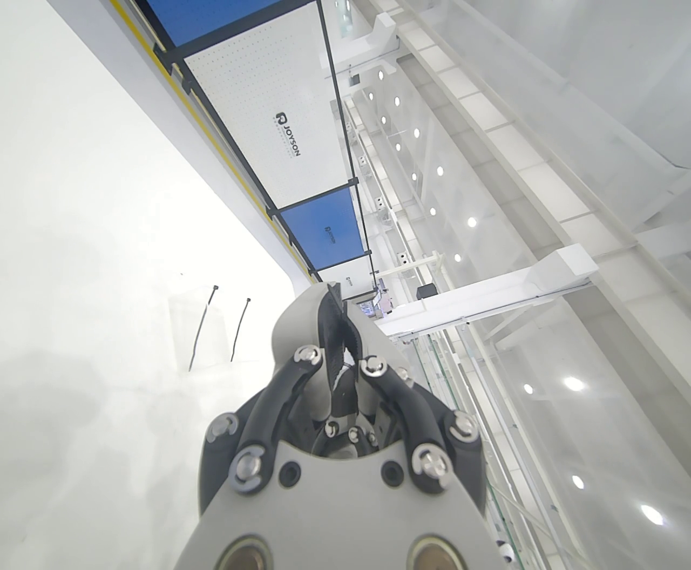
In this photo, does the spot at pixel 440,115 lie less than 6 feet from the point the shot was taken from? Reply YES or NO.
NO

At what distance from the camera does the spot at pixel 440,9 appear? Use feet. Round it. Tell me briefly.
About 11 feet.

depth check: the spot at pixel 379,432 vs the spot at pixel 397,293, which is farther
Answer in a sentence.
The spot at pixel 397,293 lies farther out.

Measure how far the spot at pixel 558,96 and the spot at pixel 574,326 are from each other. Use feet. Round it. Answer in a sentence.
I get 8 feet.

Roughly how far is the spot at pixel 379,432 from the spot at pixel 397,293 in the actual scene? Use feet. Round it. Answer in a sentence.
It's about 15 feet.

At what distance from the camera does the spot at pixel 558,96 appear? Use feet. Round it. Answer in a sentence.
I'd say 8 feet.

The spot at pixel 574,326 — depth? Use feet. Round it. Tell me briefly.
Looks like 9 feet.

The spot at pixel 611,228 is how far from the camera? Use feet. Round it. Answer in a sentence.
The camera is 7 feet from the spot at pixel 611,228.

